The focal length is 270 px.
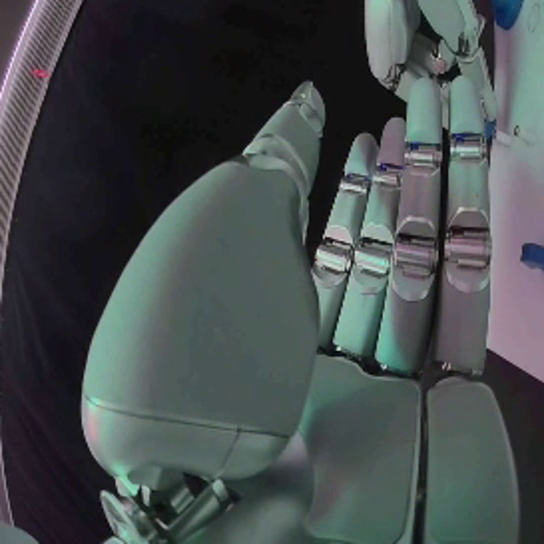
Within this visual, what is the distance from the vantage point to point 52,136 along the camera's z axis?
82.7 cm

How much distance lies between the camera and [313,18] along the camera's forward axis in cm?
55.0

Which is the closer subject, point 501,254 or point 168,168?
point 501,254

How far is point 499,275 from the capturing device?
0.190 meters

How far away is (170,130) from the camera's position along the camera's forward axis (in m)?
0.675

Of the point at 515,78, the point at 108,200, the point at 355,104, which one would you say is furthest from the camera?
the point at 108,200

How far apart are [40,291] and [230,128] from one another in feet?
3.034

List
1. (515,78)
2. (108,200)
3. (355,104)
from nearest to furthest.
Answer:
(515,78) → (355,104) → (108,200)

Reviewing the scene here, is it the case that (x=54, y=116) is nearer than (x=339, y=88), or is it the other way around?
(x=339, y=88)

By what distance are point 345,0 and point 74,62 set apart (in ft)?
3.479

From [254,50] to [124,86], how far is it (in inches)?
18.01

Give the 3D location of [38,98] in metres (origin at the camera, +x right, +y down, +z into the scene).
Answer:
(-1.060, -0.545, 0.835)

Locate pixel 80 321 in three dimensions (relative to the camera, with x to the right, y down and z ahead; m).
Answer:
(-0.646, 0.167, 0.806)

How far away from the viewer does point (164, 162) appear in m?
0.685

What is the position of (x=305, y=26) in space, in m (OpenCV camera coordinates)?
(0.086, -0.488, 0.557)

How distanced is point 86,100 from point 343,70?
0.895 m

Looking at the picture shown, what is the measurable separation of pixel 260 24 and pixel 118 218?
1.996 ft

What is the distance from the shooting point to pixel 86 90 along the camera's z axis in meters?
0.768

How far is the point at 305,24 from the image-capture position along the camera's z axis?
1.827 ft

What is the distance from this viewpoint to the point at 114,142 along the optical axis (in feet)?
2.402

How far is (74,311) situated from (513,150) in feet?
3.686

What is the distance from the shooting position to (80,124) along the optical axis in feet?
2.551

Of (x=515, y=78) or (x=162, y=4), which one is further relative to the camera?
(x=162, y=4)
